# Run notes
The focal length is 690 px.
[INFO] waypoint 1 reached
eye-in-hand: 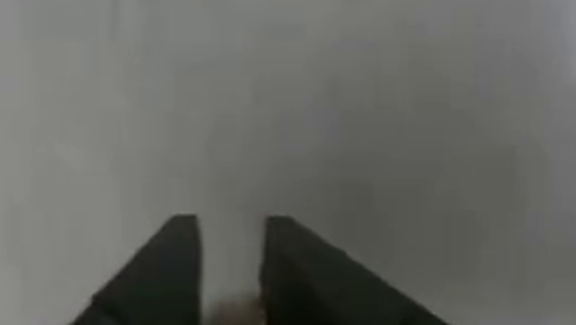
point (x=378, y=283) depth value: 3 inches
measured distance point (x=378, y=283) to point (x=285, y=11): 2 inches
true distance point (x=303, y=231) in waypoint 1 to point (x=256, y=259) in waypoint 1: 1 inch
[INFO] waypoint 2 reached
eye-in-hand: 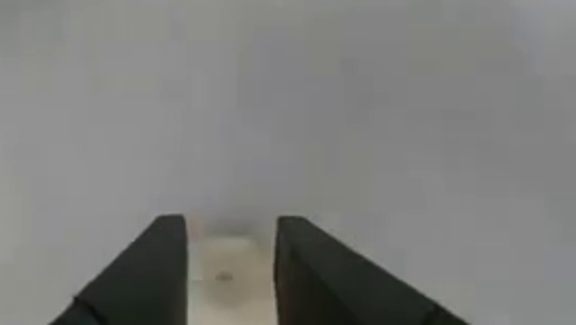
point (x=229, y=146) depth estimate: 7 inches
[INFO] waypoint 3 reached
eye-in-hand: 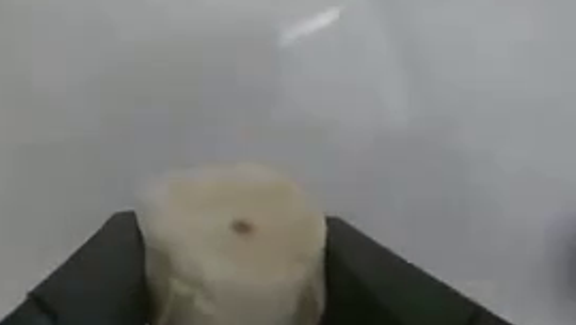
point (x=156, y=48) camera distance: 6 inches
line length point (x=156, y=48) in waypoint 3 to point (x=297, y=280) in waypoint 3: 3 inches
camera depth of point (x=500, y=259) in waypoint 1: 4 inches
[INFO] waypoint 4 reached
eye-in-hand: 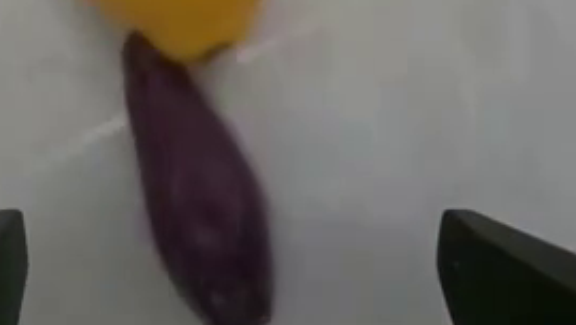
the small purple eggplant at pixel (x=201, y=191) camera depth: 5 inches
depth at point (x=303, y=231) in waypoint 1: 4 inches
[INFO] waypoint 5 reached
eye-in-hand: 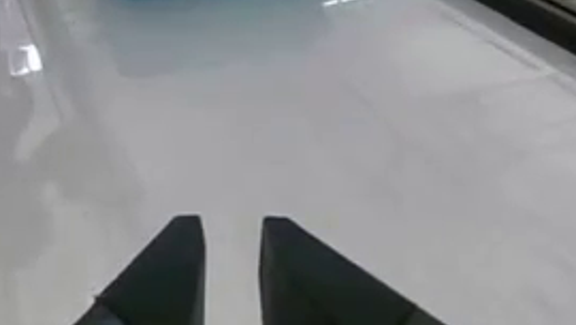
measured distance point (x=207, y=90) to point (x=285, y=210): 4 inches
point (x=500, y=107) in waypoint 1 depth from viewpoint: 4 inches
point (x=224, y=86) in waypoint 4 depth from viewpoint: 5 inches
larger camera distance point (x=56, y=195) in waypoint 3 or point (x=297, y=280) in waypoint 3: Point (x=56, y=195) in waypoint 3
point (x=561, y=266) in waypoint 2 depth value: 7 inches
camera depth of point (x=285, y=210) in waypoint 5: 12 inches
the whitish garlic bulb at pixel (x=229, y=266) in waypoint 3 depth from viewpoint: 4 inches
